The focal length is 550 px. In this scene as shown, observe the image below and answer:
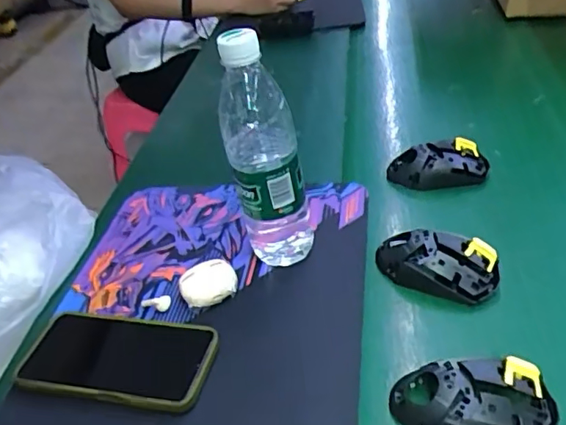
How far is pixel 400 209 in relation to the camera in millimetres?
616

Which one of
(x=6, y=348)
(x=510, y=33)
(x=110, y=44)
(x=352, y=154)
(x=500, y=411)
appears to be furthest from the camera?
(x=110, y=44)

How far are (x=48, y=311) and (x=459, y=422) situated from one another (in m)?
0.38

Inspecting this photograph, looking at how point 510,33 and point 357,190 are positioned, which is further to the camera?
point 510,33

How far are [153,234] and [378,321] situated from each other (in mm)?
276

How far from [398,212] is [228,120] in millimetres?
230

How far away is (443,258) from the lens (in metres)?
0.51

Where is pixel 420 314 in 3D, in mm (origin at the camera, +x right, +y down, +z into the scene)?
(125, 93, 500)

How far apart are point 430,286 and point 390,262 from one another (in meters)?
0.05

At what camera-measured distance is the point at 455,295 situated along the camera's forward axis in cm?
50.2

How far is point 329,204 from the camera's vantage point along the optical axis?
631mm

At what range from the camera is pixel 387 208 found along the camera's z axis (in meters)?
0.63

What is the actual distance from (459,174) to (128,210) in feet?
1.30

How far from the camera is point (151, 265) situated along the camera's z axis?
58.4cm

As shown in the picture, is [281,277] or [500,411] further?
[281,277]

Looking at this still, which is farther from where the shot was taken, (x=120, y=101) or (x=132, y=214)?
(x=120, y=101)

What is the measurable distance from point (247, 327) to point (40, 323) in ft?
0.64

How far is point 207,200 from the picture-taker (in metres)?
0.66

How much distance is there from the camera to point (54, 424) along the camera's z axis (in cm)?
44.5

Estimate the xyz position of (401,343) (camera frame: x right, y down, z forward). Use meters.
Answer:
(0.103, 0.112, 0.473)

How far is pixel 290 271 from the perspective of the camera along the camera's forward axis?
550 mm

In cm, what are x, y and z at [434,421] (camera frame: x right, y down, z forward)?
(11.0, 15.1, 39.6)

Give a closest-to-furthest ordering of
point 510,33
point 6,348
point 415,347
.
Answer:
point 415,347 < point 6,348 < point 510,33
